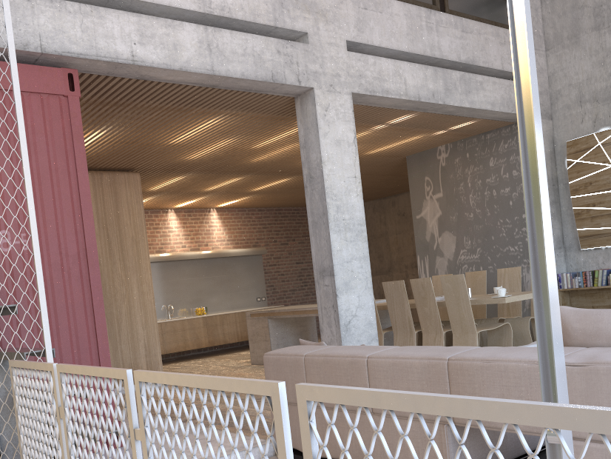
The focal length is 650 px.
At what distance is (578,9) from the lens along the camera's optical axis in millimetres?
9347

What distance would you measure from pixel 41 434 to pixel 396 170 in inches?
401

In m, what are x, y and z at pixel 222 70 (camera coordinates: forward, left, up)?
(6.19, 0.77, 1.45)

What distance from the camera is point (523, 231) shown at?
964 cm

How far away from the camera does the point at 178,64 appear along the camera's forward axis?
591 centimetres

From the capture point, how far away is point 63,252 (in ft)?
16.9

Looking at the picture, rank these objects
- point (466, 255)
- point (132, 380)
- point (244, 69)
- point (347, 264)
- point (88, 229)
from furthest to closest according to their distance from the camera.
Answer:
1. point (466, 255)
2. point (347, 264)
3. point (244, 69)
4. point (88, 229)
5. point (132, 380)

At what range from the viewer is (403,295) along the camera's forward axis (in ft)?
25.9

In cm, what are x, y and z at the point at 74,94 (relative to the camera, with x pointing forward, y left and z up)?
(538, 187, 108)

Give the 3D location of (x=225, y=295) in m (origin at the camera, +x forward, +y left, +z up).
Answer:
(14.48, 1.80, -1.49)

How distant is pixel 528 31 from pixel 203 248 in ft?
42.3

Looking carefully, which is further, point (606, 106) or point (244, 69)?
point (606, 106)

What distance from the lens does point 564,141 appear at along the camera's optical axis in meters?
9.49

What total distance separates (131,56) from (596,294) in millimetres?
6940

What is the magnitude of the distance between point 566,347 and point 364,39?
504cm

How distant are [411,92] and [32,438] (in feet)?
19.1

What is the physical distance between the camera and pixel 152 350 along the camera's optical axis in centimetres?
946

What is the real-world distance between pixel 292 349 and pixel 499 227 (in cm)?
614

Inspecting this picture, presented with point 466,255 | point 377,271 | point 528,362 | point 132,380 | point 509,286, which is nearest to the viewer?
point 132,380

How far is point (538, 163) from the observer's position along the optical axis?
7.50 feet

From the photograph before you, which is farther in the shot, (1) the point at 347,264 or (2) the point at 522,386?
(1) the point at 347,264

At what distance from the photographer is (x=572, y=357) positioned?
294 cm
